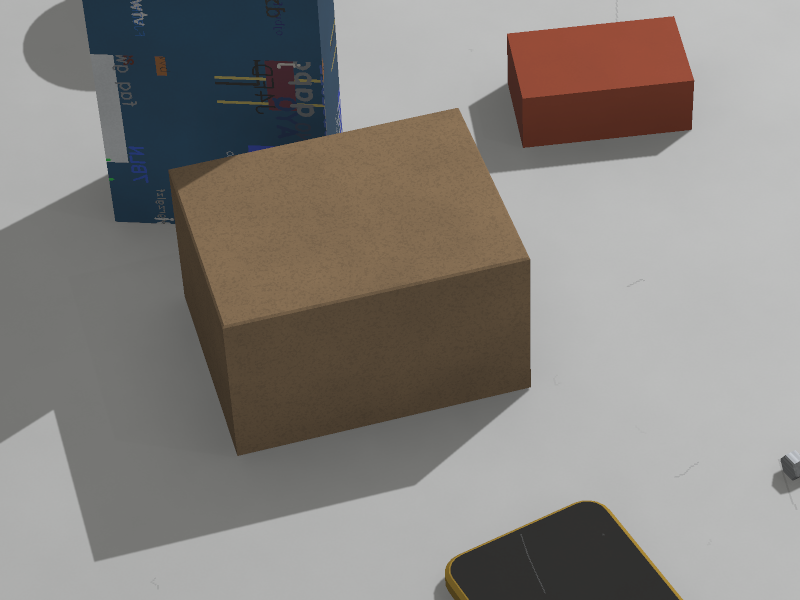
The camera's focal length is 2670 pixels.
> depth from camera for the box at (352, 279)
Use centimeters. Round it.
Roughly 98 cm
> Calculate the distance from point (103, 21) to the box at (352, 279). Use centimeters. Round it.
Roughly 15 cm
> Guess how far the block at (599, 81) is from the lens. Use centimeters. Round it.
Roughly 112 cm
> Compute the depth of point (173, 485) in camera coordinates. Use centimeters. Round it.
Roughly 100 cm
